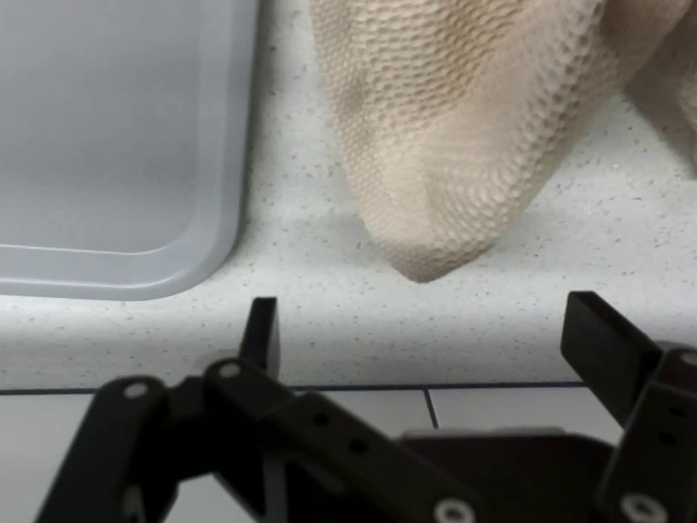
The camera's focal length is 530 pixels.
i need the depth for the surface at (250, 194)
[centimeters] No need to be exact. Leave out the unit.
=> 25
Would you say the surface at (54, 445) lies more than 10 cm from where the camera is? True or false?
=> True.
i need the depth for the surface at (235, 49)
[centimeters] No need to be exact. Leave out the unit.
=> 20
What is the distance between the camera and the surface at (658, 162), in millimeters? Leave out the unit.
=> 265
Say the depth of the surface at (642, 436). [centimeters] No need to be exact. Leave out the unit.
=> 9
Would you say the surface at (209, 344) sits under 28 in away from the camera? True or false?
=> True.
